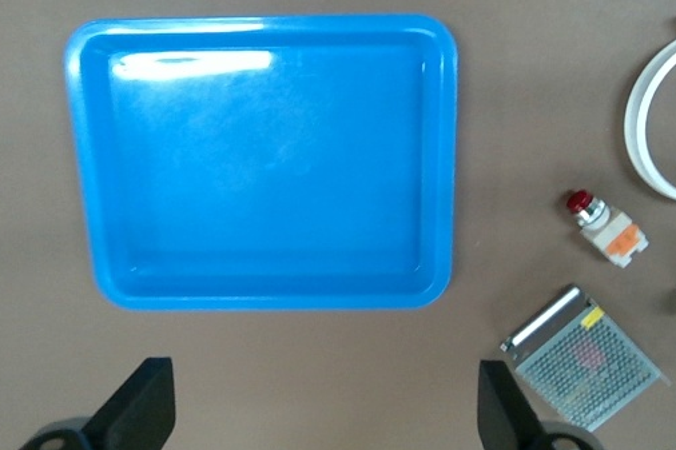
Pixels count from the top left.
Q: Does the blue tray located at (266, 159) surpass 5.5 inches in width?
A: Yes
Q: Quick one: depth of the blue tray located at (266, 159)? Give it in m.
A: 0.485
